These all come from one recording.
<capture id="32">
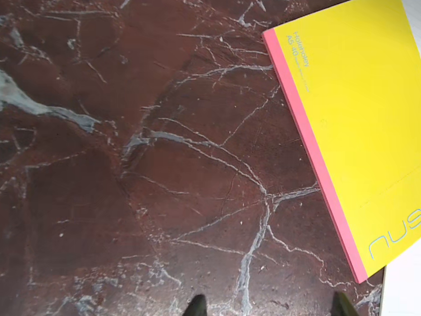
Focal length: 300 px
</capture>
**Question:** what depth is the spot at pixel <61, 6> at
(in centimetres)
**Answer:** The depth is 20.4cm.

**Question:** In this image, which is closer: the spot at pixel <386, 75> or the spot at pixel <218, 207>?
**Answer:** The spot at pixel <218, 207> is nearer the lens.

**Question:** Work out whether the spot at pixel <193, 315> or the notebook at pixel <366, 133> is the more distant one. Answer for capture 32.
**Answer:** That would be the notebook at pixel <366, 133>.

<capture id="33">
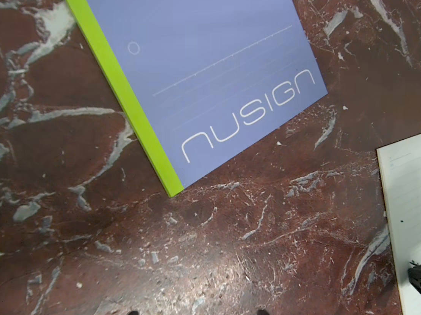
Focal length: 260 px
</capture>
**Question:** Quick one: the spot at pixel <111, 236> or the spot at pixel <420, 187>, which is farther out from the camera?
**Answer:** The spot at pixel <420, 187>, I'd say.

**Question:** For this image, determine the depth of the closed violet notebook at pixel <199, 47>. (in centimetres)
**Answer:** Close to 17.4cm.

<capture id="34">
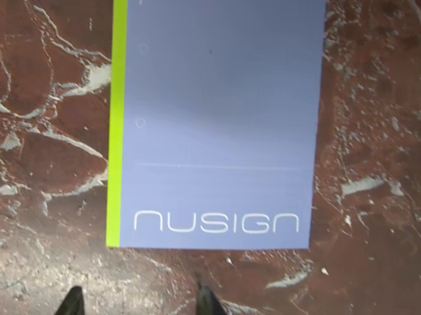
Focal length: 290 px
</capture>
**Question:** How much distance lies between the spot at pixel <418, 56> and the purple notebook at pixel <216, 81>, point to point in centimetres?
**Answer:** Around 15.4cm.

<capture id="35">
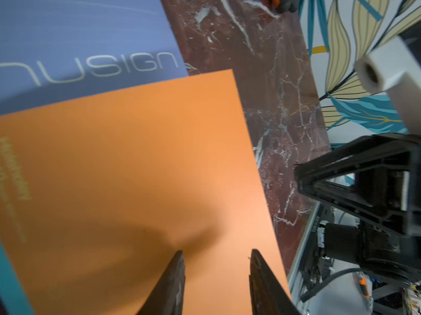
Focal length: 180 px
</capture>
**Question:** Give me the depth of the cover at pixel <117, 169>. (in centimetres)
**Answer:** It's roughly 9.7cm from the lens.

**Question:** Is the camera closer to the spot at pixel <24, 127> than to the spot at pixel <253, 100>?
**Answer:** Yes

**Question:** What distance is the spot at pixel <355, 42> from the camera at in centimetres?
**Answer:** The camera is 42.9cm from the spot at pixel <355, 42>.

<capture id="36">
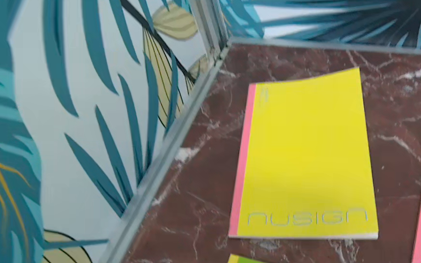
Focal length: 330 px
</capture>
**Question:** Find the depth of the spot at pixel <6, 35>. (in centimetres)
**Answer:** Maybe 30.7cm.

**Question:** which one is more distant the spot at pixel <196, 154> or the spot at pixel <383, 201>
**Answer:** I'd go with the spot at pixel <196, 154>.

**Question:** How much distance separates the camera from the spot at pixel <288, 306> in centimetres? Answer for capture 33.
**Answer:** Roughly 19.3cm.

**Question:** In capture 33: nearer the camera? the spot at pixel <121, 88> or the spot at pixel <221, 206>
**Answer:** I'd say the spot at pixel <121, 88>.

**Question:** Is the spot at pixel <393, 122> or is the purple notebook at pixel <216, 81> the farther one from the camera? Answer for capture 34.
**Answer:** That's the spot at pixel <393, 122>.

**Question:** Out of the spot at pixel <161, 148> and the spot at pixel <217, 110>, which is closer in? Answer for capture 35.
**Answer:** That would be the spot at pixel <161, 148>.

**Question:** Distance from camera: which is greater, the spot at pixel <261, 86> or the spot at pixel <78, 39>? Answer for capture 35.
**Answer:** It would be the spot at pixel <261, 86>.

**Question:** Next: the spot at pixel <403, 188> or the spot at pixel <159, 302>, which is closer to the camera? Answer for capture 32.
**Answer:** That would be the spot at pixel <159, 302>.

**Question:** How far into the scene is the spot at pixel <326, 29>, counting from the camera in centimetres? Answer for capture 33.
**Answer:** About 22.5cm.

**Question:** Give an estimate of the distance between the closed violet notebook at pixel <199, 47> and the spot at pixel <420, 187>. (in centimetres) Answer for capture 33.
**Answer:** Somewhere around 24.9cm.

